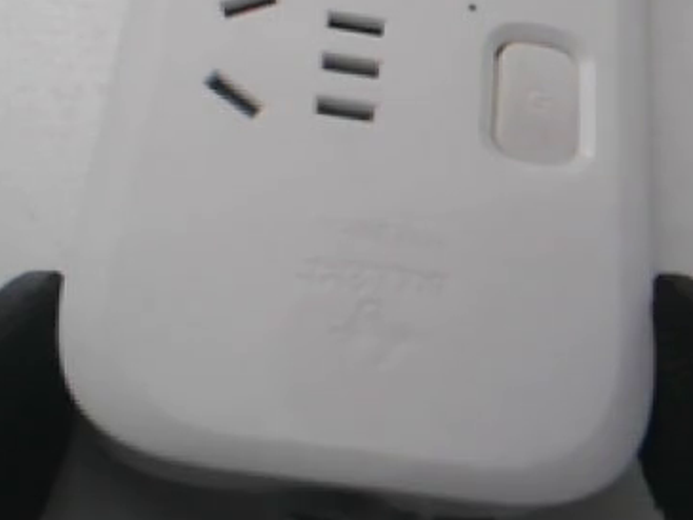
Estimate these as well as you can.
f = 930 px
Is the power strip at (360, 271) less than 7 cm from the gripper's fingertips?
yes
